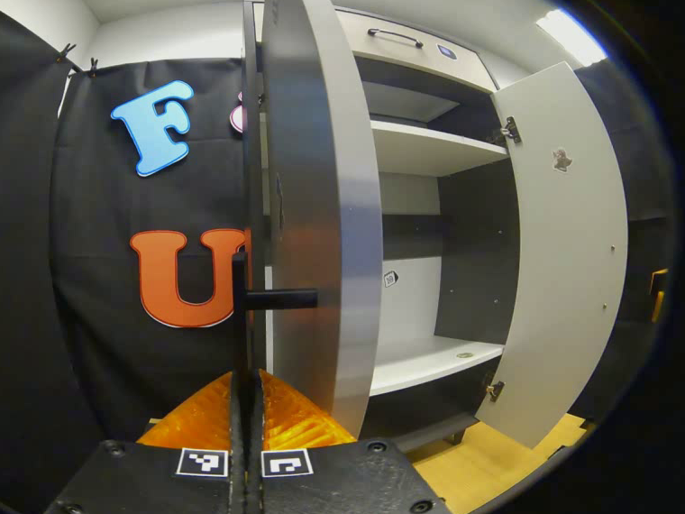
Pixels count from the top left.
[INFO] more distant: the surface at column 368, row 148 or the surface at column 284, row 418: the surface at column 368, row 148
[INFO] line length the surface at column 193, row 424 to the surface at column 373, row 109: 70.8cm
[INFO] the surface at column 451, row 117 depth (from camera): 58.3cm
